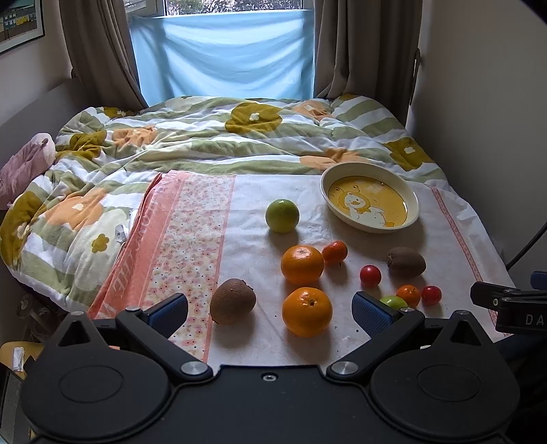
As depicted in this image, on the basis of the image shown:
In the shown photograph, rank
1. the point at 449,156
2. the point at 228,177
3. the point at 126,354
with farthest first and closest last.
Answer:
the point at 449,156 → the point at 228,177 → the point at 126,354

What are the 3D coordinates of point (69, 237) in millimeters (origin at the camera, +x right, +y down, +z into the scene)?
(-645, -1, 637)

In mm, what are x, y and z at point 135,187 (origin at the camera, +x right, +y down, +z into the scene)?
(-491, -185, 835)

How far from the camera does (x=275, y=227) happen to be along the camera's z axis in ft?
1.324

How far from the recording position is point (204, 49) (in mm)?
1230

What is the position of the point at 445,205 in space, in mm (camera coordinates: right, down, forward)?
(394, -71, 467)

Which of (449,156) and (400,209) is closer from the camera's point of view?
(400,209)

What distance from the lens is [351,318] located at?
0.319m

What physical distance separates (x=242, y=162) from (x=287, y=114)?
1.120 ft

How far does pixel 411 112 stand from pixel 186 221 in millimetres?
1513

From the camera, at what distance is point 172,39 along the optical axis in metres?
1.152

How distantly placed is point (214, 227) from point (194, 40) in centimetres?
147.0

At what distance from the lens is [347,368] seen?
61mm

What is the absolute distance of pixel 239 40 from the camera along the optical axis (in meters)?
1.206

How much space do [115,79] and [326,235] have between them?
5.287 feet

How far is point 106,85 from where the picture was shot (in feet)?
3.792

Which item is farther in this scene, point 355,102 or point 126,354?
point 355,102

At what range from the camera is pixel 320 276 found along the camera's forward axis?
365 millimetres

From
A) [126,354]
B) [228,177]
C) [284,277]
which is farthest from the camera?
[228,177]

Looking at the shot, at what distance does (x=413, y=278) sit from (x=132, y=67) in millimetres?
1776

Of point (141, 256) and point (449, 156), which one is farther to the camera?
point (449, 156)

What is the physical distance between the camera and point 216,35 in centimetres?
116.9

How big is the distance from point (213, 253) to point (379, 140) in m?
0.997
